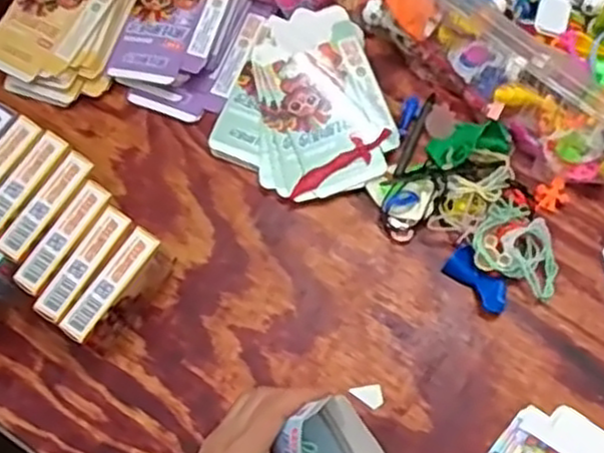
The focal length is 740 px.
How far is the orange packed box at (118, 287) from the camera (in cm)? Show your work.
Edges: (157, 238), (74, 341)
Real size ≈ 10.0 cm
Size in pixels = √((157 − 74)² + (341 − 238)²) = 132 px
Distance = focal length × real size / size in pixels = 740 × 10.0 / 132 = 56.1 cm
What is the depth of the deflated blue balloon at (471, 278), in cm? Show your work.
Edges: (450, 255), (505, 307)
Real size ≈ 6.0 cm
Size in pixels = √((505 − 450)² + (307 − 255)²) = 76 px
Distance = focal length × real size / size in pixels = 740 × 6.0 / 76 = 58.4 cm
